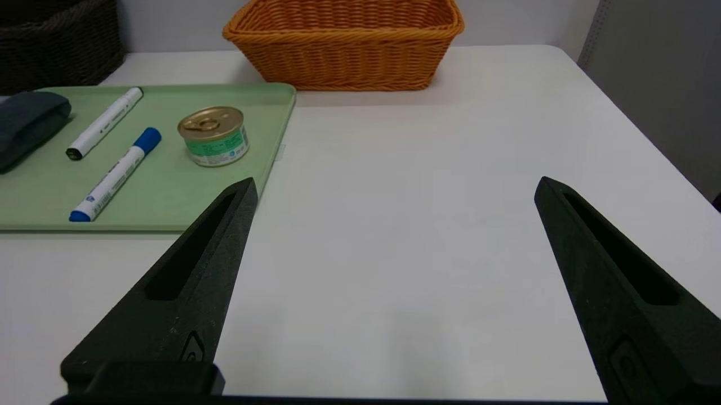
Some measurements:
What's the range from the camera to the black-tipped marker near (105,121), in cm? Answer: Somewhere near 42.8 cm.
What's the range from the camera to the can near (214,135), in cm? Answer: Somewhere near 35.3 cm.
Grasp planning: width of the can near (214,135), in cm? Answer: Close to 5.8 cm.
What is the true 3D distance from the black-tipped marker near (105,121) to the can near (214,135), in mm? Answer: About 180 mm.
